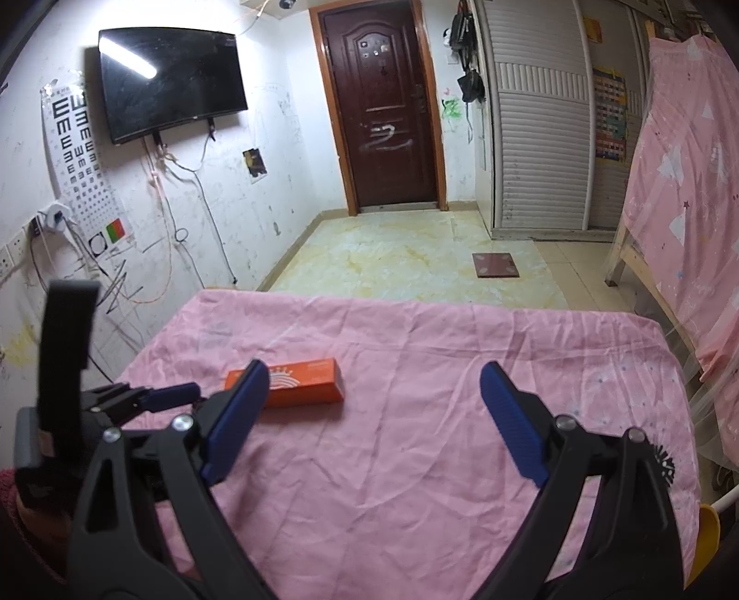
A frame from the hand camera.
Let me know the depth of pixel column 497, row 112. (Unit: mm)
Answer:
1362mm
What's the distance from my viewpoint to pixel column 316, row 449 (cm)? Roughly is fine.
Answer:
17cm
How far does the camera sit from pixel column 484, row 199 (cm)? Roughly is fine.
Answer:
197cm
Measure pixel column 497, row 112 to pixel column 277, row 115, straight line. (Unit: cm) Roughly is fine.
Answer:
157cm
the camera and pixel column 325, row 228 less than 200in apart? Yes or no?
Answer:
Yes
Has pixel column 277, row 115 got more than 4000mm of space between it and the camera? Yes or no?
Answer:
No
